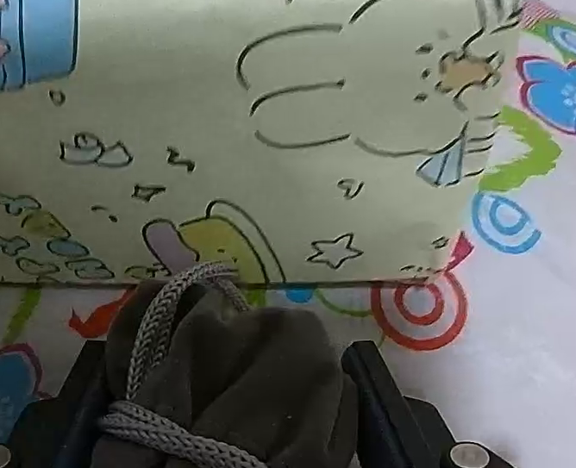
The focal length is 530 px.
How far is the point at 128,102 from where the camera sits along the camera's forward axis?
0.306 feet

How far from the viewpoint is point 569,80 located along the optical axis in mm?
234

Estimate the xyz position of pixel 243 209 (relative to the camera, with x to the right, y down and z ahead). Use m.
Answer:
(-0.010, -0.005, 0.120)

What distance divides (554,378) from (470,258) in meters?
0.048

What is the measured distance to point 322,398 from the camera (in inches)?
3.69

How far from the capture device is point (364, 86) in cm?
9.5

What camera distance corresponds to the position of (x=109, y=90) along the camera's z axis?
91mm

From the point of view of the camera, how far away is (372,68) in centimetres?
9.2

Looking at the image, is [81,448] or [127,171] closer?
[81,448]

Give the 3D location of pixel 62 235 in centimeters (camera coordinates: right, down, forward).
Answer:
(-5.7, 0.1, 12.6)

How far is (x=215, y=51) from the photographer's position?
8.6cm

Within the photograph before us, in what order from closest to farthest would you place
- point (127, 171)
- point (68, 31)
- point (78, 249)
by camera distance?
1. point (68, 31)
2. point (127, 171)
3. point (78, 249)

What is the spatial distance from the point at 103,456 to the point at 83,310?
0.251ft

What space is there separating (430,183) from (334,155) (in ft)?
0.082

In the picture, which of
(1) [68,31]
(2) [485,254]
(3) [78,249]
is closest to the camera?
(1) [68,31]

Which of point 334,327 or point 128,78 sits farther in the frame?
point 334,327

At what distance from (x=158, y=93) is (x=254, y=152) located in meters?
0.024

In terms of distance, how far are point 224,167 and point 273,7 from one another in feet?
0.123

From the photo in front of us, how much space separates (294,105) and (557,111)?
0.174 m

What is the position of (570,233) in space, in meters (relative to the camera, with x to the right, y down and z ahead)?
(0.102, 0.000, 0.173)

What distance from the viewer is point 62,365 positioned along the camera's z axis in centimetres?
13.8

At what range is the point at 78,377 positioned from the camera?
0.302ft

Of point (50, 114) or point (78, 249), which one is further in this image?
point (78, 249)
